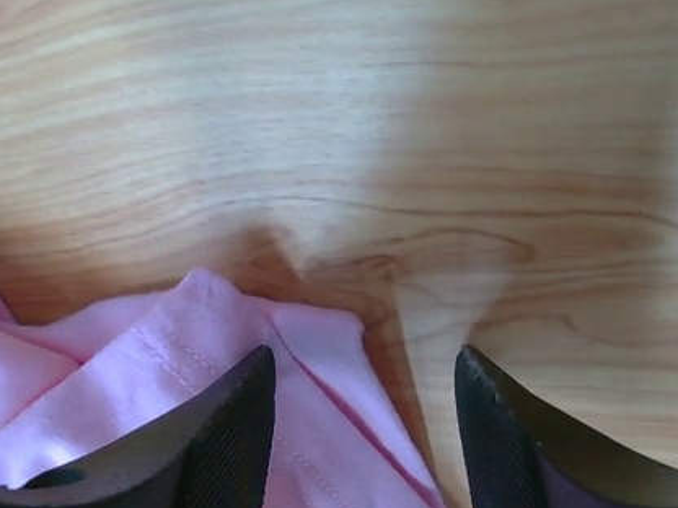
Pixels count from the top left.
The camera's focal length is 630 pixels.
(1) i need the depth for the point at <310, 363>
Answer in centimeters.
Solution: 15.5 centimeters.
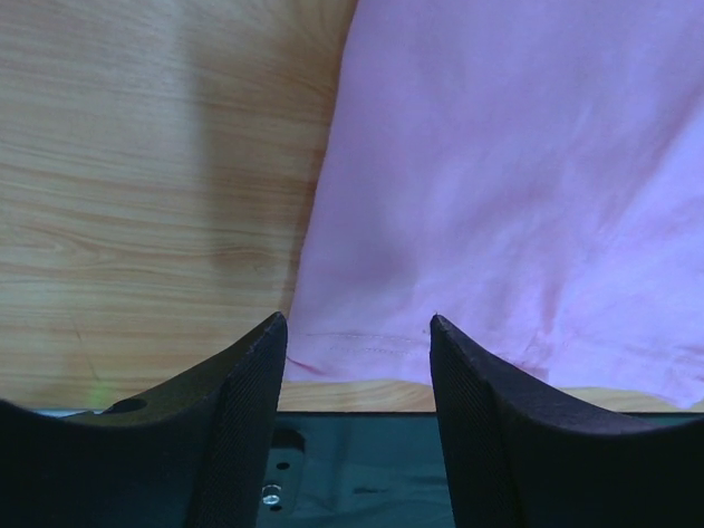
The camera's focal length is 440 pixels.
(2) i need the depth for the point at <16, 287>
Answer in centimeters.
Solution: 14.6 centimeters.
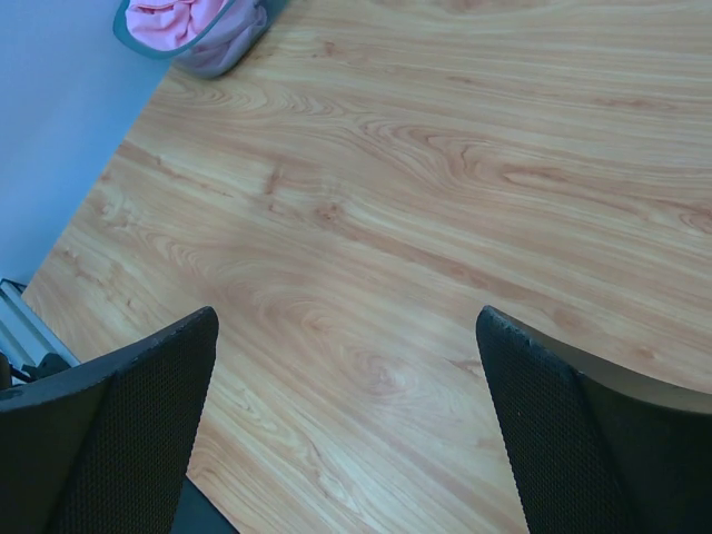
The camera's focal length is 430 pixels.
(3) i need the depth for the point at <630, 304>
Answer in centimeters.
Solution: 28.1 centimeters.
